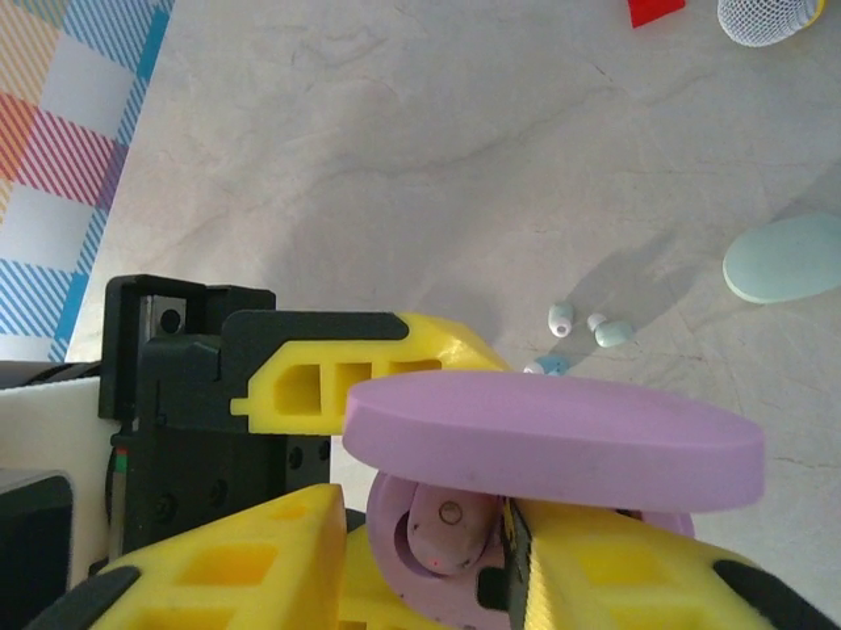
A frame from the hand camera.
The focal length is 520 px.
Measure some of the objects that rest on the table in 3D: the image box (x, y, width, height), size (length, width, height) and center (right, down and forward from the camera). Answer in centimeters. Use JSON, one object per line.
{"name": "small white plastic piece", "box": [548, 302, 26, 37], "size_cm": [2.2, 1.3, 2.0], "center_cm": [9.0, 0.3, 32.9]}

